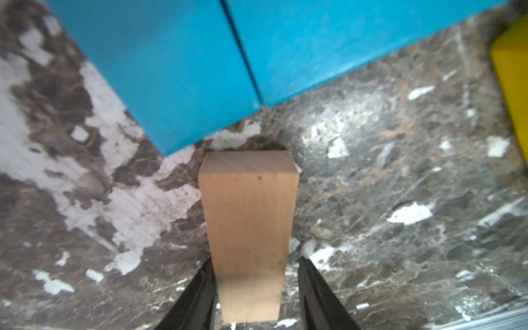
the teal neck block located at (x=159, y=71) L/R of the gripper - Left.
distance camera to the teal body block located at (x=329, y=43) - 4 cm.
fingertip offset to the tan block located at (x=248, y=217) - 0 cm to the left, 4 cm up, 1 cm back.
the teal body block located at (x=329, y=43) left/right of gripper - Right.
Wrist camera up/down from the gripper axis toward the teal neck block located at (x=159, y=71) - Up.
the teal body block located at (x=329, y=43) vertical offset from gripper line, tool frame - 9 cm up.
